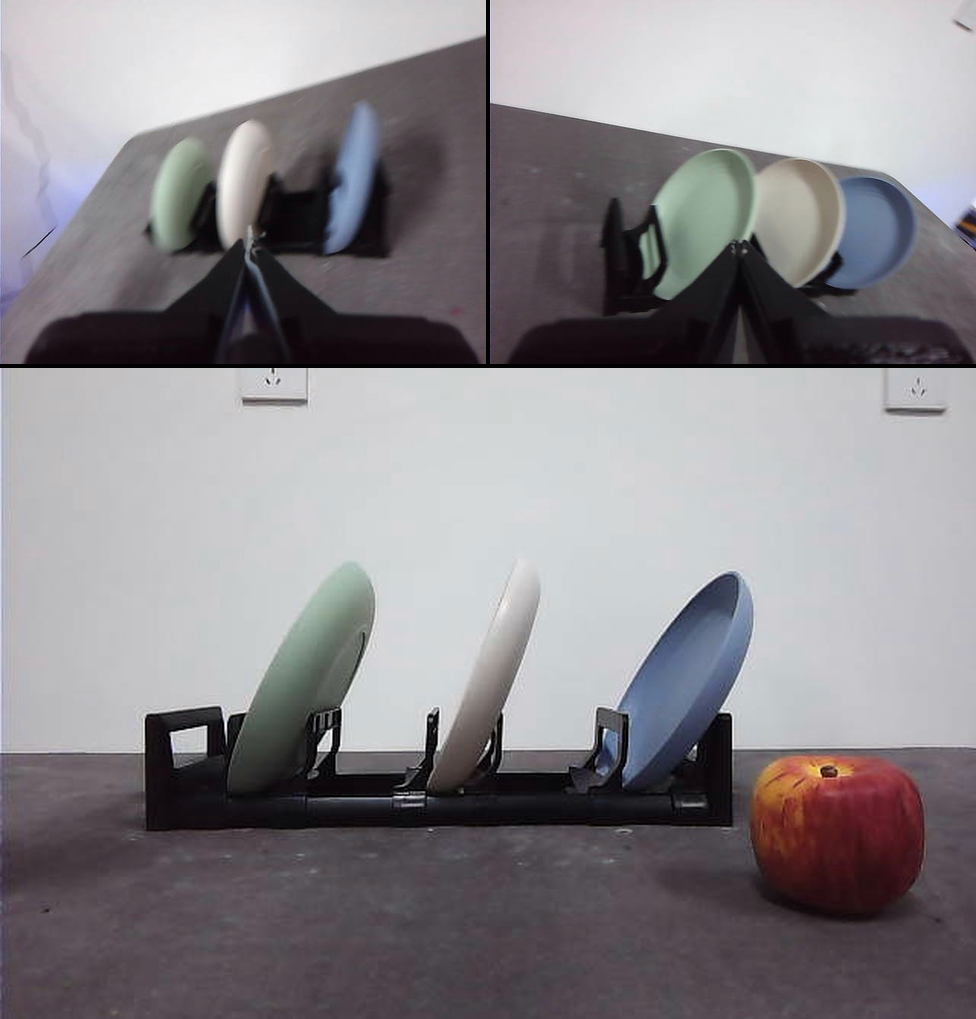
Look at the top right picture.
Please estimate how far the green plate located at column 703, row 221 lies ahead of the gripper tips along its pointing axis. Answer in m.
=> Approx. 0.292 m
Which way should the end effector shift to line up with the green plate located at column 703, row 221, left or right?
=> Left
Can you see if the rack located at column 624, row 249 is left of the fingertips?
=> Yes
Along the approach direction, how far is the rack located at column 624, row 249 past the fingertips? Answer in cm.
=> Approx. 21.6 cm
